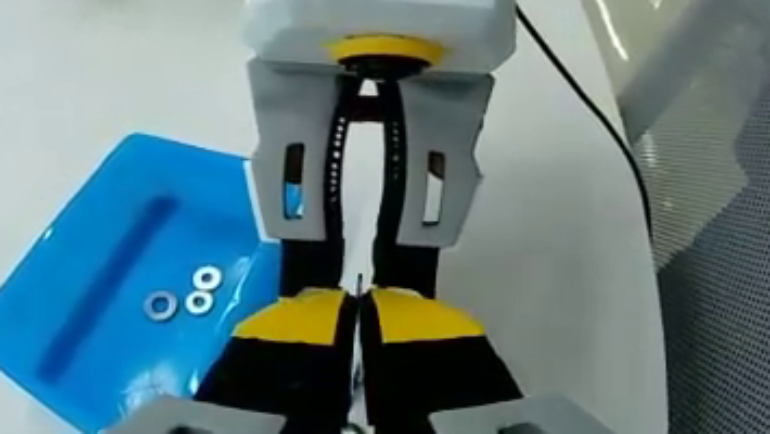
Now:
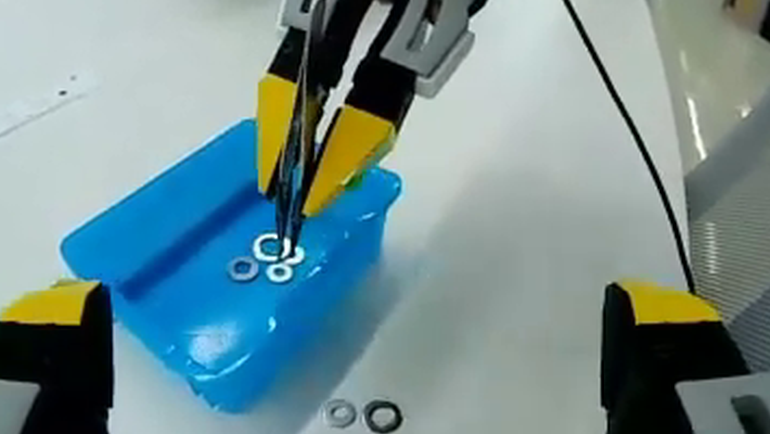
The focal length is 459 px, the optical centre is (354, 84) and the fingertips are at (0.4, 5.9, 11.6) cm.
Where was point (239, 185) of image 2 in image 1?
[140, 207]
